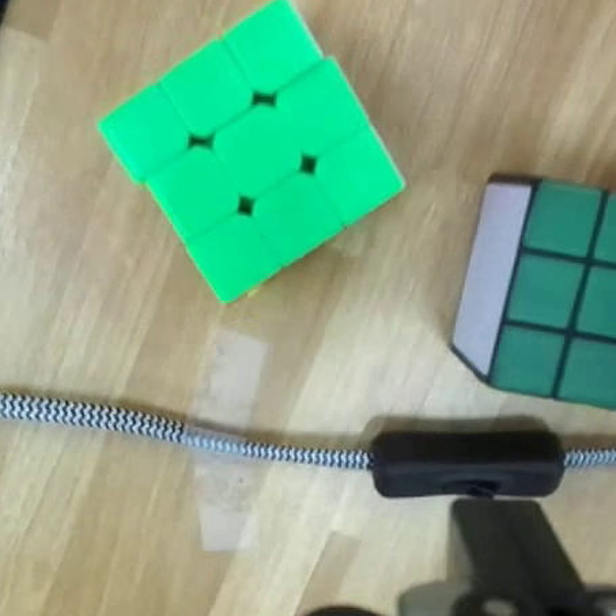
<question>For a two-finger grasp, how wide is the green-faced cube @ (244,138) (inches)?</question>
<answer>Roughly 2.1 inches.</answer>
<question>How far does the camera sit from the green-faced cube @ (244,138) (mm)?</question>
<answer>I'd say 243 millimeters.</answer>
